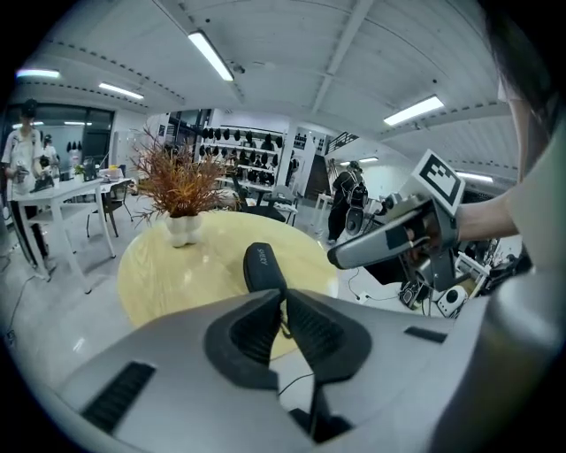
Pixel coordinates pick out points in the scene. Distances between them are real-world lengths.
The straight-line distance between the spot at column 260, row 153 and the spot at column 381, row 252 is 3.21 m.
The distance of the spot at column 233, row 150 from the spot at column 373, row 299 is about 3.64 m.
The spot at column 233, row 150 lies at roughly 2.71 m from the camera.
